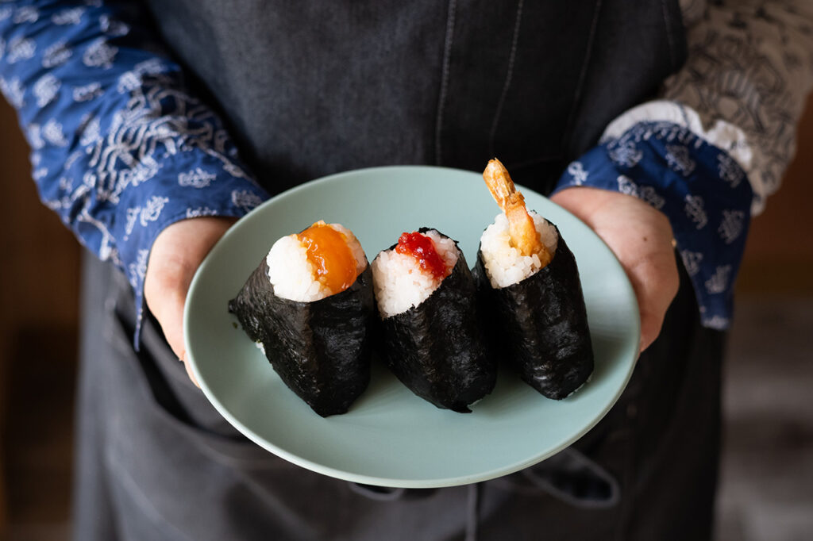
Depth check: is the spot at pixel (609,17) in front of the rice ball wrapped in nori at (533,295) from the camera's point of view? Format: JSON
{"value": false}
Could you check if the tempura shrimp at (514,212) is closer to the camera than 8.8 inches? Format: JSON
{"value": false}
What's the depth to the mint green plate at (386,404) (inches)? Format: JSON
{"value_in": 20.6}
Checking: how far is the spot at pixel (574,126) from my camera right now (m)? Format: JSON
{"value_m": 0.673}
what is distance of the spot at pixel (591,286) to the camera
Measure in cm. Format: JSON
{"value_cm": 54.9}
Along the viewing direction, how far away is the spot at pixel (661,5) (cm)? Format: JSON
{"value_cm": 62.0}
